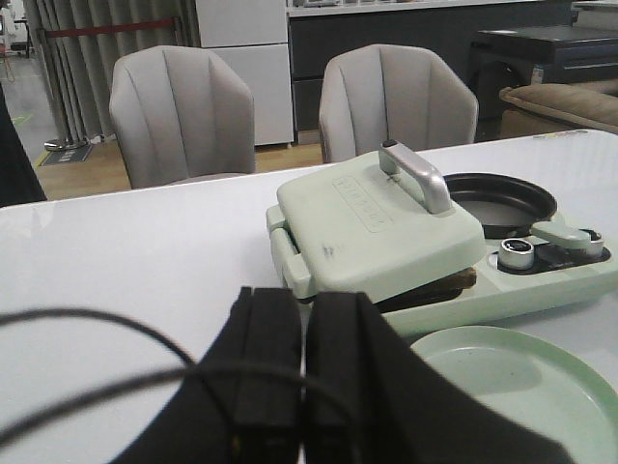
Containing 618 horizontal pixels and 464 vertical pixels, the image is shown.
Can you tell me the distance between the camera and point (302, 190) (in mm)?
583

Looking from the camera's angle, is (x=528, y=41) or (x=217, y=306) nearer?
(x=217, y=306)

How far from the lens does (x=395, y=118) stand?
57.66 inches

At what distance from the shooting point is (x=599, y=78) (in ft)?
6.483

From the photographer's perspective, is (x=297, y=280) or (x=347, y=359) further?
(x=297, y=280)

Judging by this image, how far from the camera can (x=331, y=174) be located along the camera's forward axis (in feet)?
1.971

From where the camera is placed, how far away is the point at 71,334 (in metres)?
0.524

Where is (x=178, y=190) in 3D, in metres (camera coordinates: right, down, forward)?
(-0.244, -0.036, 0.879)

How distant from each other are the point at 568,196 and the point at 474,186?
217 mm

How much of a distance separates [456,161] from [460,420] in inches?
36.74

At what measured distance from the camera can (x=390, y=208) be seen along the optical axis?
19.42 inches

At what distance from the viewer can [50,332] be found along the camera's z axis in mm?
530

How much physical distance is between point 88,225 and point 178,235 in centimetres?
16.2

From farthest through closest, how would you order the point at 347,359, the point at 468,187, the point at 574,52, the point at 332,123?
1. the point at 574,52
2. the point at 332,123
3. the point at 468,187
4. the point at 347,359

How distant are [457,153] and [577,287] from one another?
1.819 feet

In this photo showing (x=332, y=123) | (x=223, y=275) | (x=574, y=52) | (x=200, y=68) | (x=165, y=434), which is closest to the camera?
(x=165, y=434)

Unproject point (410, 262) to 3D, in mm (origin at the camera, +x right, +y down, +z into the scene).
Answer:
(89, 46, 420)

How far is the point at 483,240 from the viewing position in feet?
1.429

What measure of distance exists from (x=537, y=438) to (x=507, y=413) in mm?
387

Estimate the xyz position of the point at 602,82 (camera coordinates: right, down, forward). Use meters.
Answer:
(1.205, -0.527, 1.969)

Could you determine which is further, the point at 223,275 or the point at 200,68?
the point at 200,68

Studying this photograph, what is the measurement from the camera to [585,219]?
2.312 ft

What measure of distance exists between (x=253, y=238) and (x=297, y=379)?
62.8 cm
